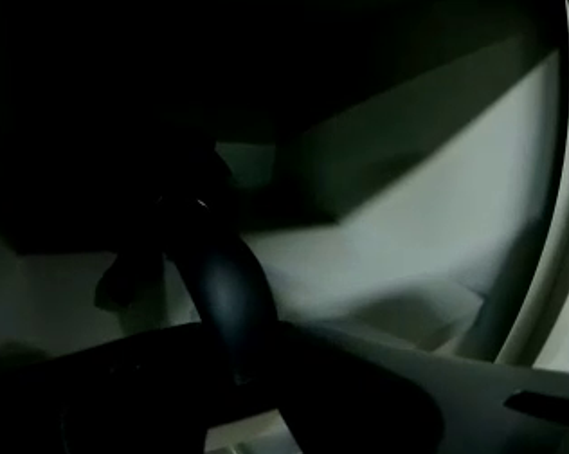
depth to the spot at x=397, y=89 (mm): 235
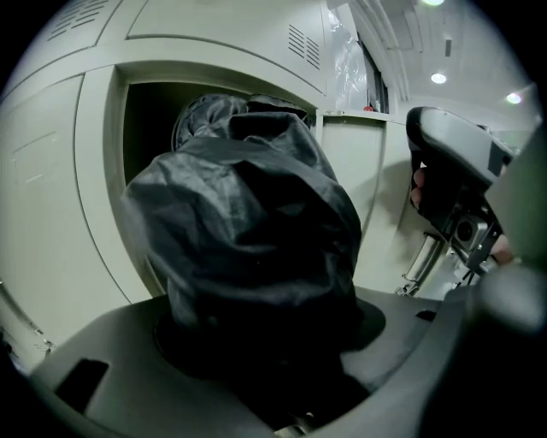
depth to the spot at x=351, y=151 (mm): 163
